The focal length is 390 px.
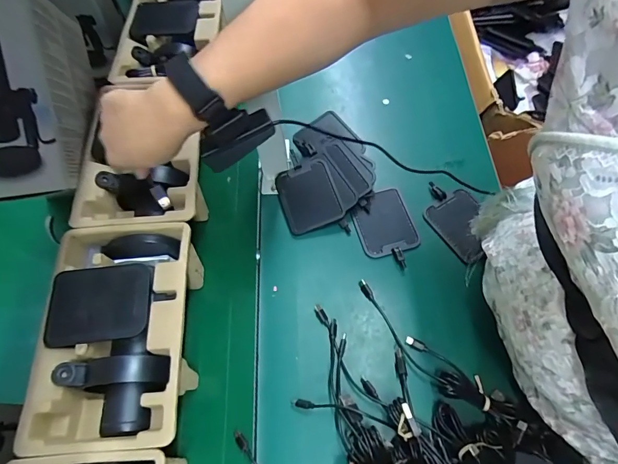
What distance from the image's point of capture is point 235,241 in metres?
0.61

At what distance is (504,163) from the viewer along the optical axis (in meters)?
0.65

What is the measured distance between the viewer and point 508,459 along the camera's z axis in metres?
0.38

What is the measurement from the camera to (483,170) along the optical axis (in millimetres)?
574

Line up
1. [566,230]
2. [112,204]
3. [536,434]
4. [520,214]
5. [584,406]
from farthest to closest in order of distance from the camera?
[112,204]
[536,434]
[520,214]
[584,406]
[566,230]

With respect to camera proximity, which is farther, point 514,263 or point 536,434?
point 536,434

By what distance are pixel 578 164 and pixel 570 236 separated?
1.63 inches

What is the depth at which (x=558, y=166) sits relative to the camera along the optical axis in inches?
8.23

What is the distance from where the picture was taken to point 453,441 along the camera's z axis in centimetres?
39.6

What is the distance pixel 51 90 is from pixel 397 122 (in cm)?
48.6

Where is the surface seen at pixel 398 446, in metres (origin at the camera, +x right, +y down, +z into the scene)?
(0.092, 0.222, 0.405)

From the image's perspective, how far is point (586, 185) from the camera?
19.7cm

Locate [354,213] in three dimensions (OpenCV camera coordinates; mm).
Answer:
(64, -25, 552)

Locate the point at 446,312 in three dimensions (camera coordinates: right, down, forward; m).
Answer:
(0.172, 0.101, 0.492)

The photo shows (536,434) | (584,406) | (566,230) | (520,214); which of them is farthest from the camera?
(536,434)

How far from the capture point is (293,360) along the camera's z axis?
47.2 centimetres

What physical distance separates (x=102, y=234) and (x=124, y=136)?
0.492 ft

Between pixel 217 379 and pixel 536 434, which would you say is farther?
pixel 217 379

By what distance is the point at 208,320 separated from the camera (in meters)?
0.53

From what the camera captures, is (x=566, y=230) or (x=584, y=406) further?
(x=584, y=406)

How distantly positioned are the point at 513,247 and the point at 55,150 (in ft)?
1.64

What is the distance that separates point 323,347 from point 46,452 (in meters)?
0.29

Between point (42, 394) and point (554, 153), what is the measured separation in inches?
18.11
